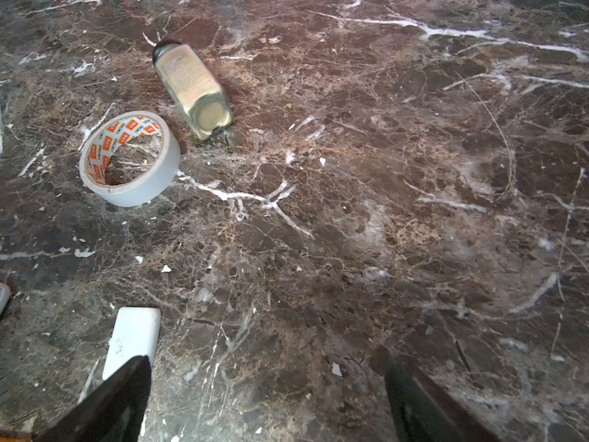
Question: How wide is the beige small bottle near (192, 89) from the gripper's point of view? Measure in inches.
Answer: About 1.7 in.

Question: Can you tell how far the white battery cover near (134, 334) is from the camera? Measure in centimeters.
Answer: I'd say 19.2 cm.

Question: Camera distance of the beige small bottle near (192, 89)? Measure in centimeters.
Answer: Estimated at 23.0 cm.

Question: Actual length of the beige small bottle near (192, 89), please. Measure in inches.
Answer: Around 4.2 in, longest side.

